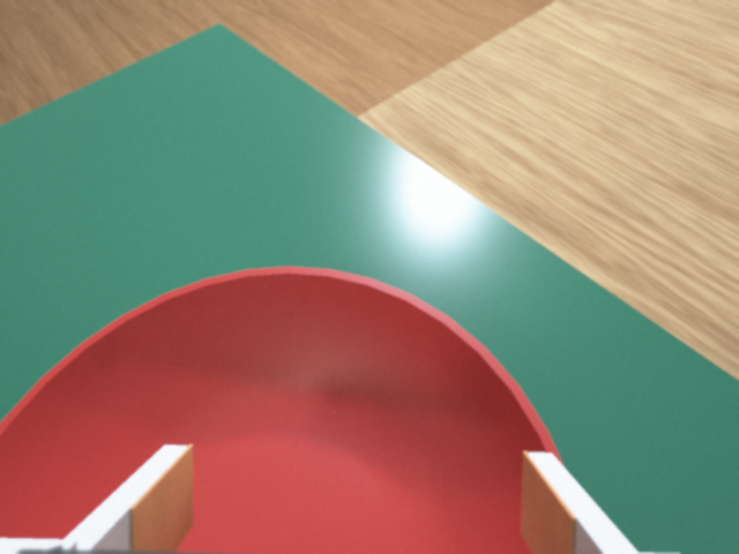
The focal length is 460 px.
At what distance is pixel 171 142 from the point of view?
0.902ft

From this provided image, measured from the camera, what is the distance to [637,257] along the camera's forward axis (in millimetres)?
214

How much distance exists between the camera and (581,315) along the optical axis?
7.73 inches

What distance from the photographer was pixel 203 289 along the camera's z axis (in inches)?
6.72

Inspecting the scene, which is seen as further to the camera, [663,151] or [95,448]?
[663,151]

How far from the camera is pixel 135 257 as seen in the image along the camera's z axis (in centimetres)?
22.8

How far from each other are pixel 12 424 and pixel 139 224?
0.120 metres

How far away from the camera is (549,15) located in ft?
1.090

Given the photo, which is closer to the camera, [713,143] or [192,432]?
[192,432]

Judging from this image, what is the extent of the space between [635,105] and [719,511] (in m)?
0.220

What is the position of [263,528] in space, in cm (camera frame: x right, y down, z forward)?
(-3.6, 8.5, 15.5)

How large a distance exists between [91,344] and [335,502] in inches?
3.95

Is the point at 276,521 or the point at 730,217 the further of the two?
the point at 730,217

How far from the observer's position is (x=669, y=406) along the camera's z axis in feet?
0.569

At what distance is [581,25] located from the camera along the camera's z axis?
0.322 metres

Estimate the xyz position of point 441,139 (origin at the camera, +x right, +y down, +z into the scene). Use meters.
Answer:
(0.042, -0.080, 0.267)

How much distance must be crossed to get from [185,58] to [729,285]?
1.148 feet
